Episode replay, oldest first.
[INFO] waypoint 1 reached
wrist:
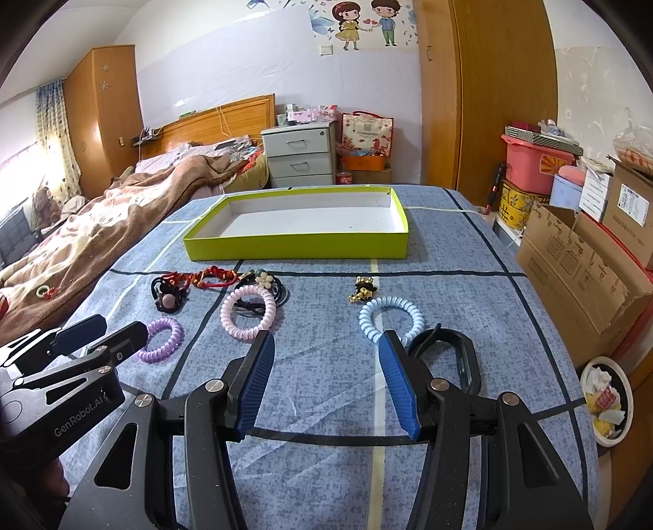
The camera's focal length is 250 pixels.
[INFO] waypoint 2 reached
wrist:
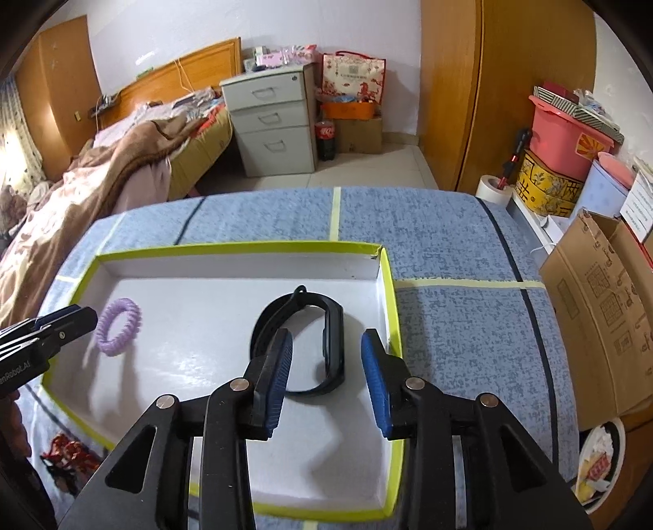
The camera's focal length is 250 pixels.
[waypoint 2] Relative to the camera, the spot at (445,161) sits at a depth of 89.6 cm.
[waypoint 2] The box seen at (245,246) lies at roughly 16.3 cm from the camera.
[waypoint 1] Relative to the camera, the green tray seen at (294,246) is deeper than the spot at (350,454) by 15.4 cm.
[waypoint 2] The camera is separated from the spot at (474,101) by 55.5 cm.
